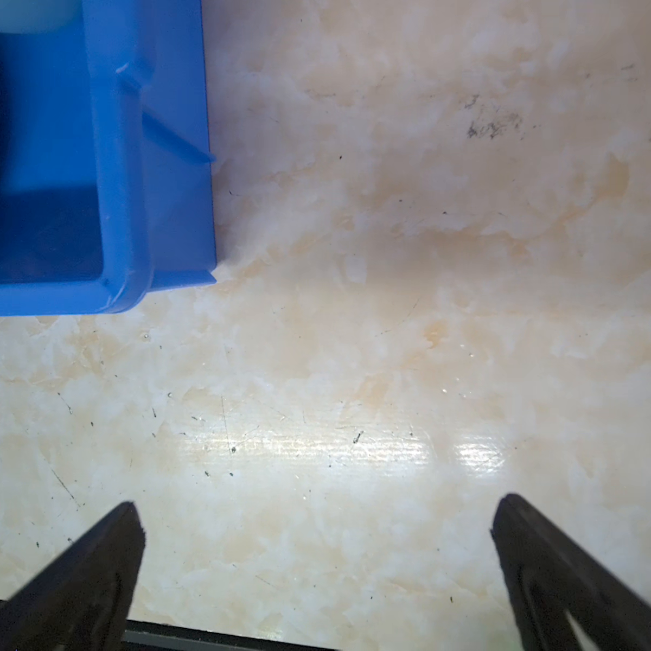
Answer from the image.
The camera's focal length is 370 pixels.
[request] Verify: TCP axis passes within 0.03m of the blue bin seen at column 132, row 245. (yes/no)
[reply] no
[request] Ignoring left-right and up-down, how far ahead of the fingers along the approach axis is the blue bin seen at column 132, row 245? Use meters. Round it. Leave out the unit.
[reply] 0.07
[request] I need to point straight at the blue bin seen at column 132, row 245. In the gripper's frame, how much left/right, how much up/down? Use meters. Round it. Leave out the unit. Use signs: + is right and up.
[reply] (-0.07, 0.05)
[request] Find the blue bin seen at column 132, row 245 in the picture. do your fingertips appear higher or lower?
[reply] lower
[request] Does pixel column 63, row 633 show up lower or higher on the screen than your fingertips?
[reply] lower
